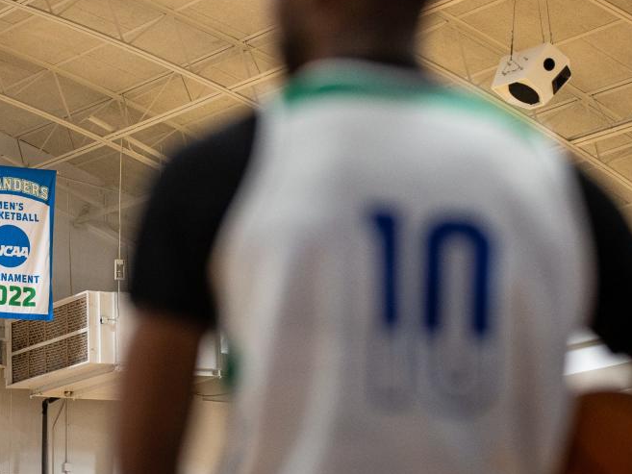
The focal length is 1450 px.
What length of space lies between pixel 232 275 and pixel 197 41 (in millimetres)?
19060

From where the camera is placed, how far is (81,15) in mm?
19576

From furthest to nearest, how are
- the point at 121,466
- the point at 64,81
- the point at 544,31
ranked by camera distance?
the point at 64,81 > the point at 544,31 > the point at 121,466

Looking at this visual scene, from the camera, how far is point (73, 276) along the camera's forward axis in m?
23.7

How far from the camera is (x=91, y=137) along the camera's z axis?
21.8 meters

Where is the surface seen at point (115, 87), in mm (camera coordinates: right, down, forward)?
(-3000, -2250, 21667)

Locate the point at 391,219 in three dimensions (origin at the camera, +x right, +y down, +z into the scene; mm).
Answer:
(71, -16, 1358)

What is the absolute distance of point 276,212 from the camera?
4.39 ft

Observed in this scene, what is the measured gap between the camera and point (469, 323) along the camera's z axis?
1.37 metres

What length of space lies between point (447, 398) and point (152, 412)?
0.90ft

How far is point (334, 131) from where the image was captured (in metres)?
1.38

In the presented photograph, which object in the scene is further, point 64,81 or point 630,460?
point 64,81

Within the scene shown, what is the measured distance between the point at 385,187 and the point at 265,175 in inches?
4.5

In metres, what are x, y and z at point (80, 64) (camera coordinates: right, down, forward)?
(-3.45, -2.52, 21.17)

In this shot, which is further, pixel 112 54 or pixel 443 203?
pixel 112 54

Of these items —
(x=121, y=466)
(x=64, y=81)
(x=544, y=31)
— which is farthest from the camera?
(x=64, y=81)

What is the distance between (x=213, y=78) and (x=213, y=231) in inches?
771

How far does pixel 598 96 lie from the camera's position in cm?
1958

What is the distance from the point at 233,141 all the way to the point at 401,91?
18 centimetres

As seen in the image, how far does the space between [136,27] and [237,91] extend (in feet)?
5.42

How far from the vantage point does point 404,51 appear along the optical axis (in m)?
1.50

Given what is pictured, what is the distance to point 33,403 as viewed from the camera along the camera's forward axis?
22897mm

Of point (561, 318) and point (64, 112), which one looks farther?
point (64, 112)
